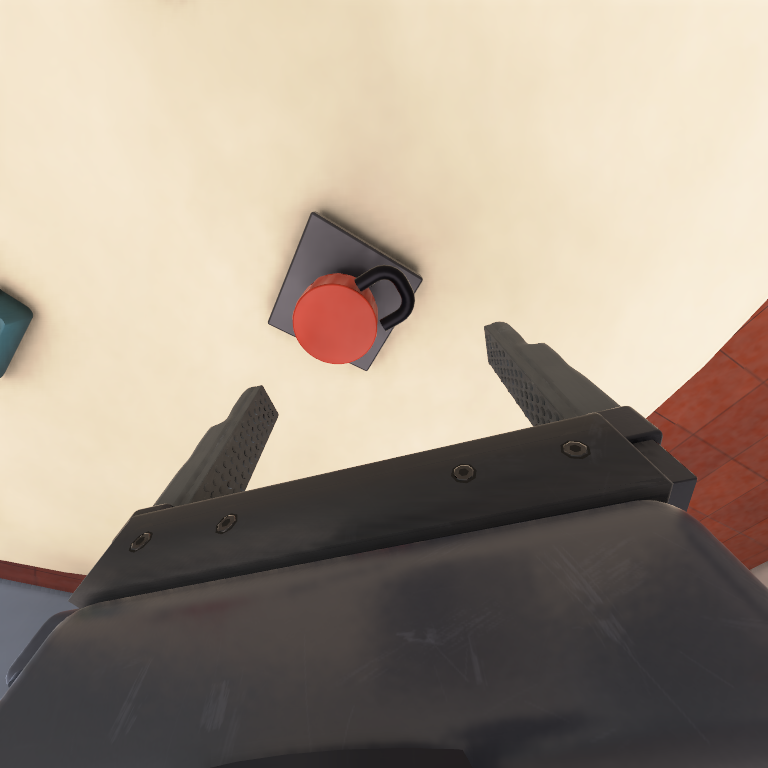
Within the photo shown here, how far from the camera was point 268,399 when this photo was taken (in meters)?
0.16

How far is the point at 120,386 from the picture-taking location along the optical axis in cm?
29.2

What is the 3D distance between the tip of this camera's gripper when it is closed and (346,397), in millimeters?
153

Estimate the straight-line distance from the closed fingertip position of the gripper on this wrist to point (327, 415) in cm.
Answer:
17.1

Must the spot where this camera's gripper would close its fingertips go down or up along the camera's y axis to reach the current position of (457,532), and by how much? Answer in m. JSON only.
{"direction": "down", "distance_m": 0.030}

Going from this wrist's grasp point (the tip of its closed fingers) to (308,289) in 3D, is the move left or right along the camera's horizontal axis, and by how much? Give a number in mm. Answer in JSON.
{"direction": "left", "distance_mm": 42}

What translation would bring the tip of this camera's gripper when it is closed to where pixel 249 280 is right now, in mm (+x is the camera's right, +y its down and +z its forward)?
(-101, -76, 90)

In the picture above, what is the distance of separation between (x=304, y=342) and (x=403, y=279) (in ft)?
0.24

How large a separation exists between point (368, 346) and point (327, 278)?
0.162 feet

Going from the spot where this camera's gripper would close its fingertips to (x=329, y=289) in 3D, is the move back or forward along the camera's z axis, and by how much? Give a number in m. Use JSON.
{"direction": "forward", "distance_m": 0.025}

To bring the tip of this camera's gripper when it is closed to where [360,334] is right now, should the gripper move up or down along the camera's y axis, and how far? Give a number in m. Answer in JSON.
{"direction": "up", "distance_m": 0.026}

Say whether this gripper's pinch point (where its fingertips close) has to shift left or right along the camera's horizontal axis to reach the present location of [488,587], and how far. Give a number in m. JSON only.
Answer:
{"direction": "right", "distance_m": 0.019}

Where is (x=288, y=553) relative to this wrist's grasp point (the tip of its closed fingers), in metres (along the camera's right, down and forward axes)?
(-0.012, 0.036, -0.100)

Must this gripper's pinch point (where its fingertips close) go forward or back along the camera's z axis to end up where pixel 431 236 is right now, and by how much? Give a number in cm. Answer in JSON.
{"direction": "forward", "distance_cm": 7.7}

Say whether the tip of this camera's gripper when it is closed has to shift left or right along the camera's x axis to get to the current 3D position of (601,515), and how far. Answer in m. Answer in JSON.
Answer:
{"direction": "right", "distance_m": 0.037}

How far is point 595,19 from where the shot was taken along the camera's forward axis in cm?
17.8

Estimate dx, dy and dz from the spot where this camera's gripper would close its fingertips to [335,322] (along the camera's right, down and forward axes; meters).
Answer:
(-0.025, -0.032, 0.035)

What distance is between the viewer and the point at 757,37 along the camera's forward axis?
183mm

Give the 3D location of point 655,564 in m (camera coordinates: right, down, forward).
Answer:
(0.034, 0.023, 0.039)

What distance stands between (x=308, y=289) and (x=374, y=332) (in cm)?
4.9
